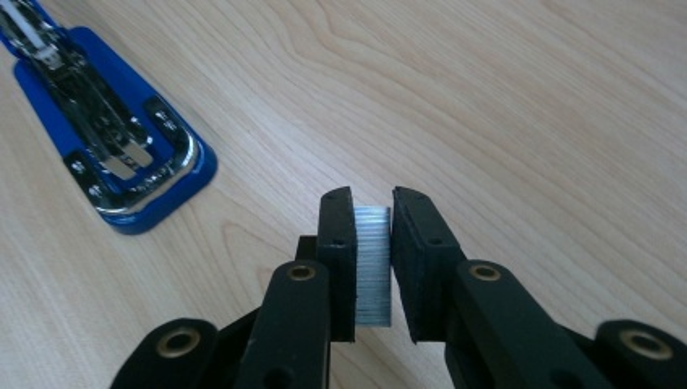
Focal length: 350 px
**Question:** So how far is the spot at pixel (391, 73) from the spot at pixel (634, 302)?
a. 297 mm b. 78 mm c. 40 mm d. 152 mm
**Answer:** d

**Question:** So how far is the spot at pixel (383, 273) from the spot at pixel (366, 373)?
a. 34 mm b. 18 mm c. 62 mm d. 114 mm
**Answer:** c

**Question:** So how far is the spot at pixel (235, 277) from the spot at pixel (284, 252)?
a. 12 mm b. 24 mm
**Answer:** b

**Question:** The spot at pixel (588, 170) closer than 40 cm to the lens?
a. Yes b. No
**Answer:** a

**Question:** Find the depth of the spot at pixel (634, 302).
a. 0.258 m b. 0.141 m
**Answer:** b

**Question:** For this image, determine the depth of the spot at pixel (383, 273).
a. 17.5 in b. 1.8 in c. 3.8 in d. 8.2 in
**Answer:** c

